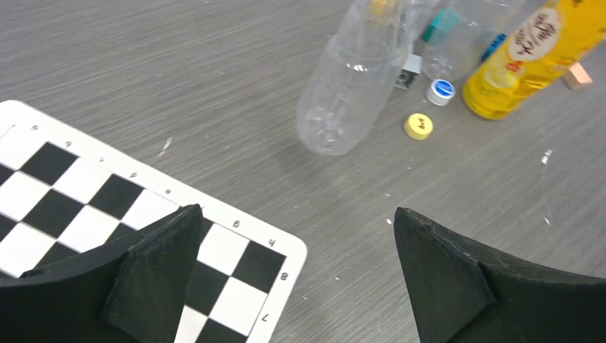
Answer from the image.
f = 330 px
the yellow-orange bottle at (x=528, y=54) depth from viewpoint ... 328 mm
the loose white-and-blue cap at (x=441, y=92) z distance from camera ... 404 mm
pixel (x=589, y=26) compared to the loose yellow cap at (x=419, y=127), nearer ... Pixel (x=589, y=26)
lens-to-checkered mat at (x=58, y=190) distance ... 297 mm
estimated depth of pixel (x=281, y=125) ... 365 mm
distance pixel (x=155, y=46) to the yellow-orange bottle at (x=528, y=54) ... 408 mm
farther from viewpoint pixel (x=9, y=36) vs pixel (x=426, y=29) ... Pixel (x=426, y=29)
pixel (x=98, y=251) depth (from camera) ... 94 mm
